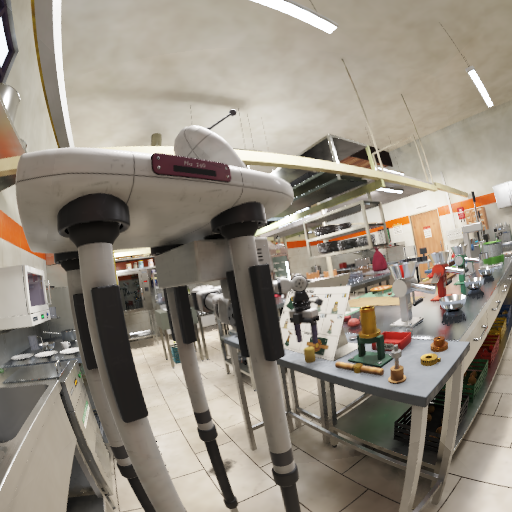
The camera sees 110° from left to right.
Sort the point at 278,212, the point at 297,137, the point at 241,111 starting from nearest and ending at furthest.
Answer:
the point at 278,212
the point at 241,111
the point at 297,137

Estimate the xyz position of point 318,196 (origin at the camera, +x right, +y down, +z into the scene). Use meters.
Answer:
(0.727, -0.692, 2.985)

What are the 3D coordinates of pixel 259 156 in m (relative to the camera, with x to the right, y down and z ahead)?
(0.026, -0.732, 1.864)

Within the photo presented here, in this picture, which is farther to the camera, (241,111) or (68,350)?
(241,111)

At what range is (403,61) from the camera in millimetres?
2811

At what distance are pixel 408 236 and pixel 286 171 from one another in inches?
194.83

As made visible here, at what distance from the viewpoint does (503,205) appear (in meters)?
3.822

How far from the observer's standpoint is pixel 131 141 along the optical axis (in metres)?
4.212

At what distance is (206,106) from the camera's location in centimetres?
372.7

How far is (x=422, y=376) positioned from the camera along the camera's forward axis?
0.607 meters

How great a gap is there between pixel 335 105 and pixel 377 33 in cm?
183.8

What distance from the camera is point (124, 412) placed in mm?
252

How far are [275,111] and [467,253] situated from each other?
375.2 cm

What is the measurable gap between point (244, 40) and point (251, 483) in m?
4.117

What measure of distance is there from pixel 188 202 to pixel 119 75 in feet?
11.460

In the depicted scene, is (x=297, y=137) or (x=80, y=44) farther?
(x=297, y=137)

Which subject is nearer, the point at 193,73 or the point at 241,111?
the point at 193,73

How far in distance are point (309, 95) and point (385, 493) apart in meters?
4.858

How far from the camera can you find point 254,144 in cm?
540.0

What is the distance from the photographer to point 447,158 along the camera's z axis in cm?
508.1

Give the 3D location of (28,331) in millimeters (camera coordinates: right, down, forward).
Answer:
(-2095, 695, 1748)

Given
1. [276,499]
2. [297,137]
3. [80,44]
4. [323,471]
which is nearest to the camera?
[276,499]

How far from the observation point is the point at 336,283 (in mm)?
1754
